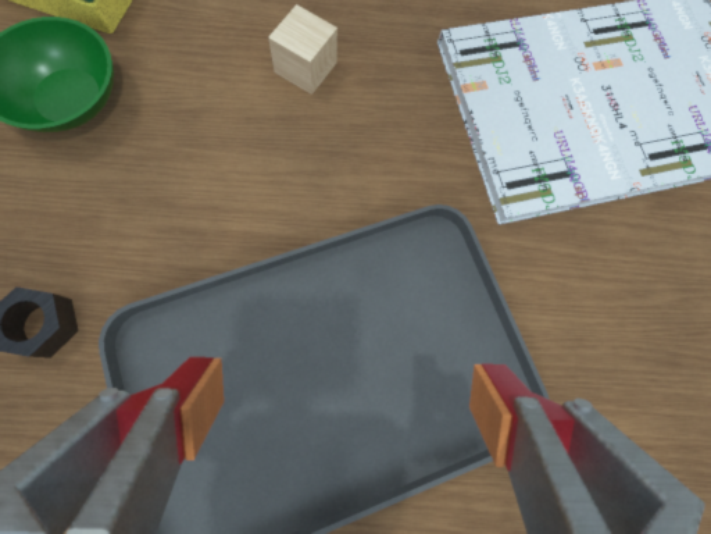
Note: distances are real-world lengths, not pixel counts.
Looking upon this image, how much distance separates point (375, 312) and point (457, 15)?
262 millimetres

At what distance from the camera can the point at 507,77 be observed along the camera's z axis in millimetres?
323

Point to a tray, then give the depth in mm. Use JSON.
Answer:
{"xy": [328, 374], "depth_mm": 269}

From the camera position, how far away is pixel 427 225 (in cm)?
30.0

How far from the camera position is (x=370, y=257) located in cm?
29.1

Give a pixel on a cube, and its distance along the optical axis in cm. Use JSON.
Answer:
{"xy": [303, 49], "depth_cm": 29.2}

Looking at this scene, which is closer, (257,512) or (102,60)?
(257,512)

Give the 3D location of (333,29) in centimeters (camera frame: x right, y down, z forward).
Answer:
(-1.5, -16.9, 29.8)

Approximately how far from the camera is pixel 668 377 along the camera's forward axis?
28.6 cm

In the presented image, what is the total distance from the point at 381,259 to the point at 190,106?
18.5cm

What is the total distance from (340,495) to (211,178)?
0.750 feet

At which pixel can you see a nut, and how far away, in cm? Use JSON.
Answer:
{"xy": [52, 330], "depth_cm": 24.9}

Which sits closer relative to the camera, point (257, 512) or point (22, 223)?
point (257, 512)

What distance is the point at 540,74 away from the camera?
32.5 cm

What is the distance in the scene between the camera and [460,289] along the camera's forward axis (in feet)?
0.949

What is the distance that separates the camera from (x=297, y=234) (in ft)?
0.968

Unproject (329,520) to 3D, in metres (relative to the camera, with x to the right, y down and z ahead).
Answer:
(-0.015, 0.148, 0.243)

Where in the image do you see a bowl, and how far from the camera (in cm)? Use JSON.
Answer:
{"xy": [53, 74], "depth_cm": 31.0}

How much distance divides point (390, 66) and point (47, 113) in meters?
0.258

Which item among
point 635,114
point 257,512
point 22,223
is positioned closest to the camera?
point 257,512

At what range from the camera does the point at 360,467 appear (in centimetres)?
25.7

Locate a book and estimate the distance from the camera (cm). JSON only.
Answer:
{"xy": [585, 103], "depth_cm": 32.1}
